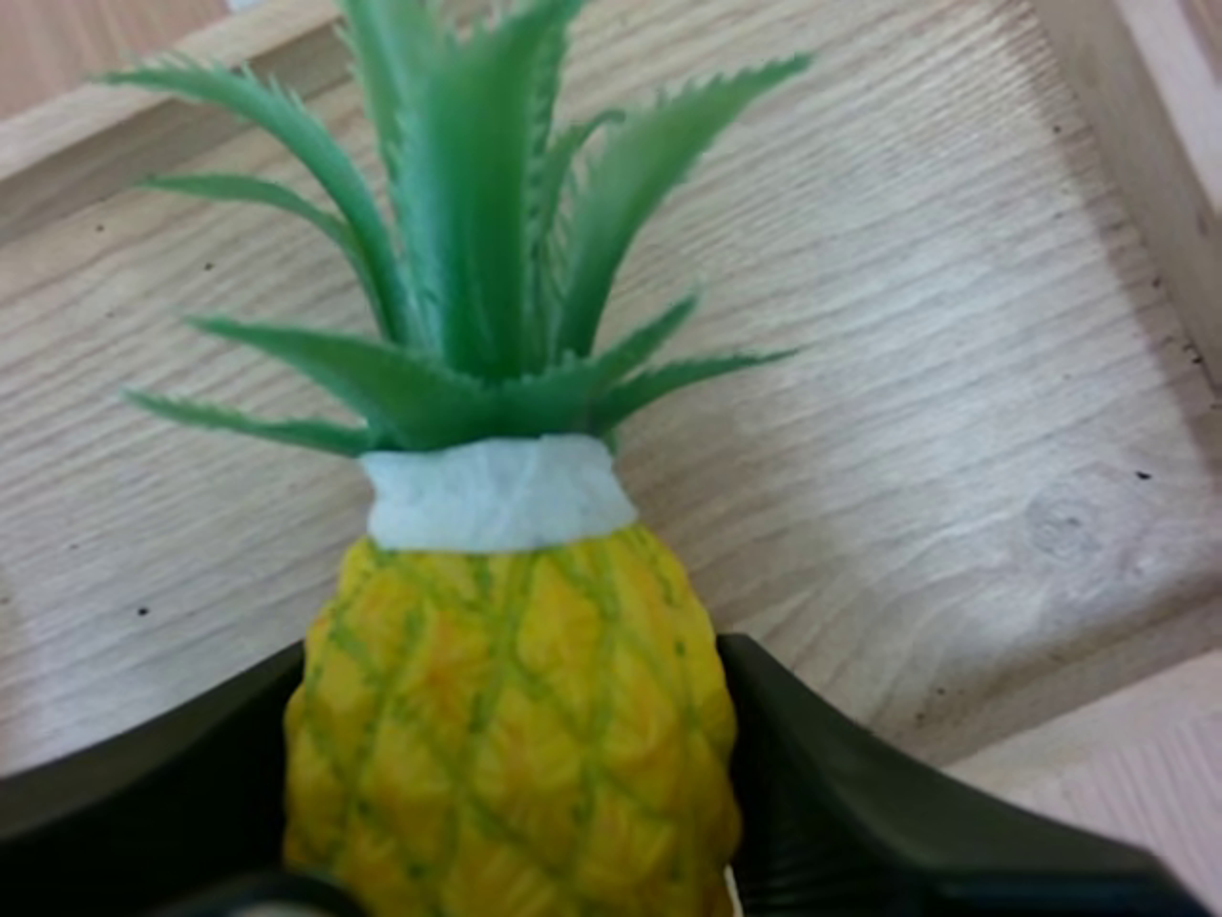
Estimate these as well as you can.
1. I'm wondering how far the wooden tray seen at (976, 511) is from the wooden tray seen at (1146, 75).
My estimate is 7.1 centimetres.
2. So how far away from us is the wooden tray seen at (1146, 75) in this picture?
It's roughly 11.1 centimetres from the lens.
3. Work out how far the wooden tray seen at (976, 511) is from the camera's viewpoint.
Roughly 12.5 centimetres.
